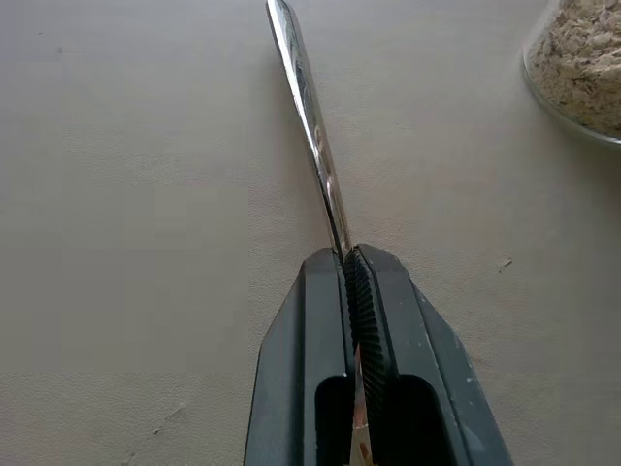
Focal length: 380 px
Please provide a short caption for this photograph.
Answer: A dark gripper holds a shiny metal utensil above a pale surface.
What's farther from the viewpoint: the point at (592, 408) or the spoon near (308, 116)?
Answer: The spoon near (308, 116)
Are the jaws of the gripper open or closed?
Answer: Nearly closed, gripping an object.
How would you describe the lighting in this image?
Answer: Soft and somewhat dim.
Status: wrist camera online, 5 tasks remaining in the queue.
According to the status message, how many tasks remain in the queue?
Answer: 5 tasks.
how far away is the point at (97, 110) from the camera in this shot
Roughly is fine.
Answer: ~140 mm
